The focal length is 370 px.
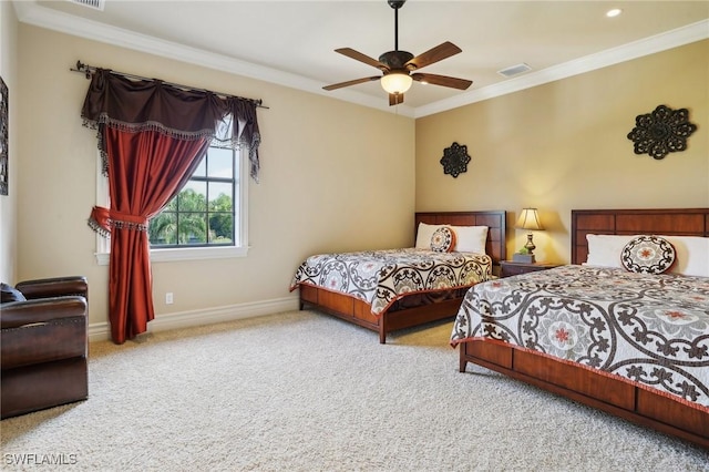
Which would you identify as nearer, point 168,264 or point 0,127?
point 0,127

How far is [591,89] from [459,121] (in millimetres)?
1668

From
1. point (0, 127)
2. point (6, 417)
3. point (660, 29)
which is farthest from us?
point (660, 29)

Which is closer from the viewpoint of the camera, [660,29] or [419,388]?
[419,388]

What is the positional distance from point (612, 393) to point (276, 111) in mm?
4118

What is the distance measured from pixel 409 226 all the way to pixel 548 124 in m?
2.41

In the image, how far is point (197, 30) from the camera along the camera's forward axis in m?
3.47

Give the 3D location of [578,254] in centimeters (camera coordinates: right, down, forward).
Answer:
(247, 20, 411)

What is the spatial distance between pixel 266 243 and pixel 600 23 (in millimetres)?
3950

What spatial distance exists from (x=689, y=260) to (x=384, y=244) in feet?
11.2

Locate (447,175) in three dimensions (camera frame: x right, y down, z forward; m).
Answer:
(1.37, -0.89, 5.52)

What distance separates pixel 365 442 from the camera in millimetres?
1925

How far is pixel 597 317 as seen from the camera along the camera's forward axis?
6.88ft

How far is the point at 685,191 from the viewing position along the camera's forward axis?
11.4ft

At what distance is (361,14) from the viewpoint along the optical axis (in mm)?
3172

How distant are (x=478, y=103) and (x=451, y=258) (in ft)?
7.60

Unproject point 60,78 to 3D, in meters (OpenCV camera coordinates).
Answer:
(-2.56, -1.37, 3.25)

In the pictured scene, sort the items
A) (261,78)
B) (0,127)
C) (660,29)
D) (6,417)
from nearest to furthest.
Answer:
1. (6,417)
2. (0,127)
3. (660,29)
4. (261,78)

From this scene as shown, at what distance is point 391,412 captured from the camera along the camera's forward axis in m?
2.22

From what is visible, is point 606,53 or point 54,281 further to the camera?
point 606,53

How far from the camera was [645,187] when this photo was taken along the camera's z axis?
12.2 ft

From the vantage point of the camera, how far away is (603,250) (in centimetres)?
367

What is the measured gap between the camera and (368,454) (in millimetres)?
1825
